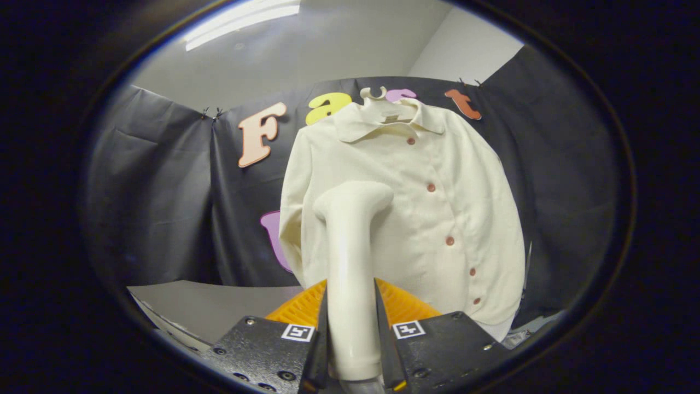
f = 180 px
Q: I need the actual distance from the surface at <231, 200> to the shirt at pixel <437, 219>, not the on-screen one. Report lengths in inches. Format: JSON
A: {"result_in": 29.5}
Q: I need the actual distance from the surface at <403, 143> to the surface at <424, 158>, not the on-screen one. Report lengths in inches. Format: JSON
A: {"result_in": 1.9}
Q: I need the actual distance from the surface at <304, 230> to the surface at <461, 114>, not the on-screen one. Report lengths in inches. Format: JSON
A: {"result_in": 39.6}
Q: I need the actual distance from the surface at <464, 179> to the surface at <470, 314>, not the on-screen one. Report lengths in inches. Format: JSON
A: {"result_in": 11.3}
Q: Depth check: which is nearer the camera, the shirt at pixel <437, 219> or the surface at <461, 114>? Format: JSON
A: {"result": "shirt at pixel <437, 219>"}
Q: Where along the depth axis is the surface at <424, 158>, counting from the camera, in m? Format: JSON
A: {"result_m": 0.287}
